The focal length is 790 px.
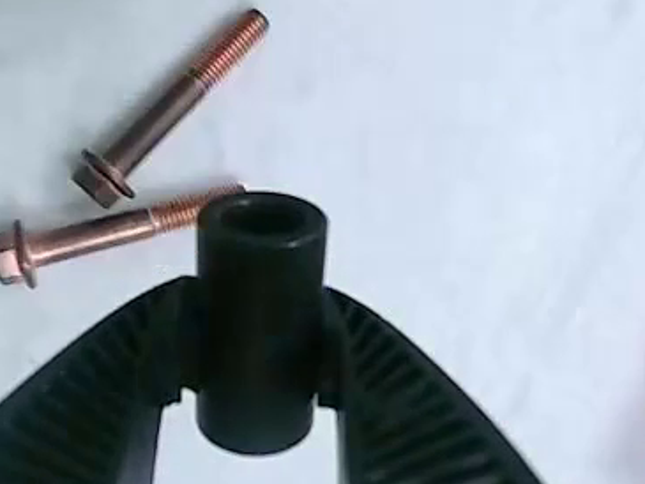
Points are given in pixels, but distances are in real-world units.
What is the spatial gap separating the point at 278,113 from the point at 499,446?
0.166 m

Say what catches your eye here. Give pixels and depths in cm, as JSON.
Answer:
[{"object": "black sleeve", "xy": [262, 283], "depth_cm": 12.0}]

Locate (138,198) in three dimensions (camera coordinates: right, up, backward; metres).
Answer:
(-0.056, 0.013, -0.238)

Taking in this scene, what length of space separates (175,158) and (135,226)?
0.026 meters

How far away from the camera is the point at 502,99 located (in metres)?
0.262

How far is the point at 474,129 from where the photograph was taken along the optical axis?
0.260 meters

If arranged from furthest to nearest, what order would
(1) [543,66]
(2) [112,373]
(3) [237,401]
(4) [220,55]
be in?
1. (1) [543,66]
2. (4) [220,55]
3. (3) [237,401]
4. (2) [112,373]

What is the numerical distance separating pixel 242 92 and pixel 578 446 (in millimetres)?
162

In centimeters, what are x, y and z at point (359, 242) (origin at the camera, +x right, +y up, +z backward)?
(1.2, 0.0, -25.5)

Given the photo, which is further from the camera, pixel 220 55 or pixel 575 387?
pixel 575 387

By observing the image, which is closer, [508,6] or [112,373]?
[112,373]

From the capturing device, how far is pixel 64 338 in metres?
0.237

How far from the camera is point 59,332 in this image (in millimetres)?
237

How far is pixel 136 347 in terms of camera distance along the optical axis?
0.115 m

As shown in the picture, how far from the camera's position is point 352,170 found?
0.829ft

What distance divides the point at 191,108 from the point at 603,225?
0.468ft

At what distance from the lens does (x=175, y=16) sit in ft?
0.776

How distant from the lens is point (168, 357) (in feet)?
0.390
